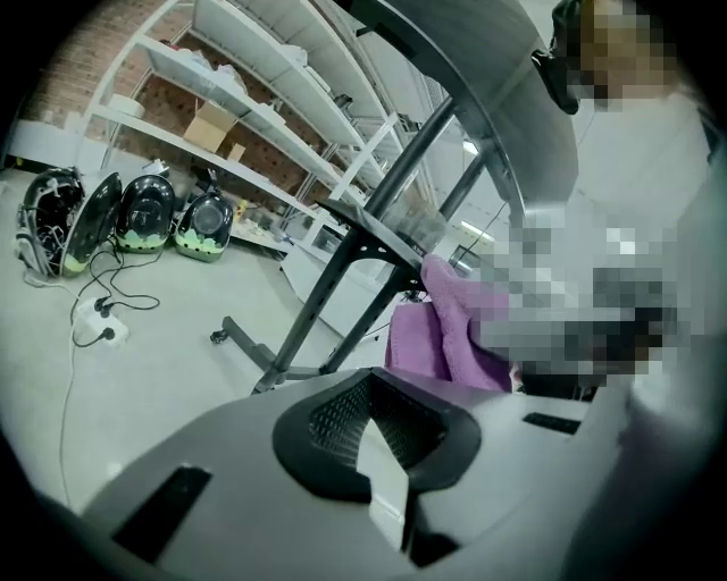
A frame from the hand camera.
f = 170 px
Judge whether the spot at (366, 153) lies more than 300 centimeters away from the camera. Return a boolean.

False

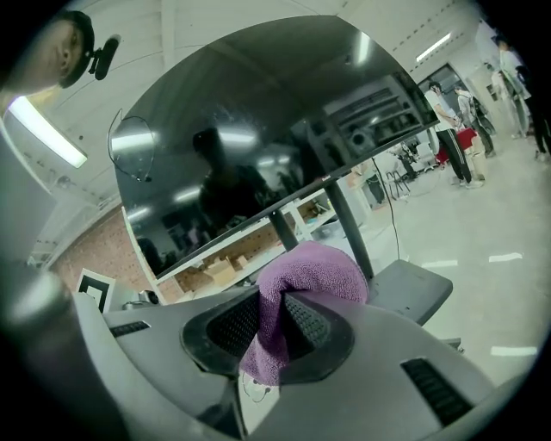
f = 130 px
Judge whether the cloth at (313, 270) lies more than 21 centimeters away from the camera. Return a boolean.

False

